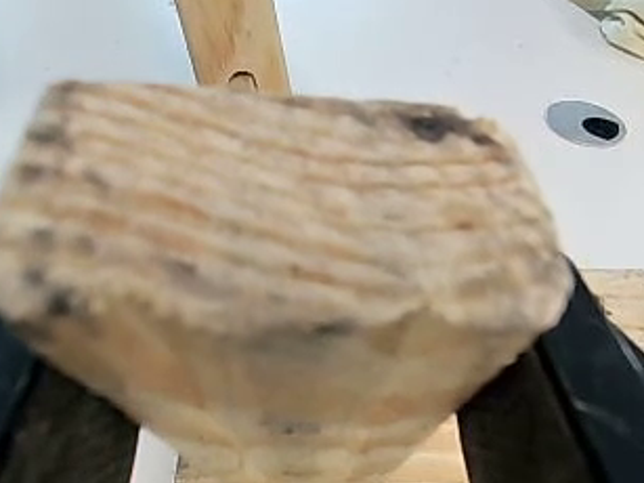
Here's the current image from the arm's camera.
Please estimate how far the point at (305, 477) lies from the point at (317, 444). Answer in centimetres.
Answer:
1.5 cm.
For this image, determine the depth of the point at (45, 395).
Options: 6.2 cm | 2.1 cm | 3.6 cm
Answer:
6.2 cm
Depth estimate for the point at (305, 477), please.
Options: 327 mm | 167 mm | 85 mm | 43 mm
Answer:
85 mm
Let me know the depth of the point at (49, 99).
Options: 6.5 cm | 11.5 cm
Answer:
6.5 cm
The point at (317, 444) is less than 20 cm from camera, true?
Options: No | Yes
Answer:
Yes
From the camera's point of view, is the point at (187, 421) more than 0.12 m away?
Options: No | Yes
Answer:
No
